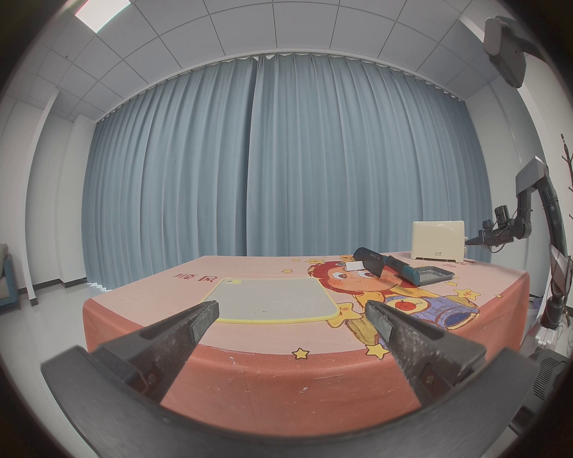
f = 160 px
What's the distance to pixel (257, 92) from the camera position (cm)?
About 117.2 cm from the camera.

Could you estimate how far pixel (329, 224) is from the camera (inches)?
I'd say 47.1 in.

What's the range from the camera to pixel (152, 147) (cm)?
Looks like 122.9 cm.

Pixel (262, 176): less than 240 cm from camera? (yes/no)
yes

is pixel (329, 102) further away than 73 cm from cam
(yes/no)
yes

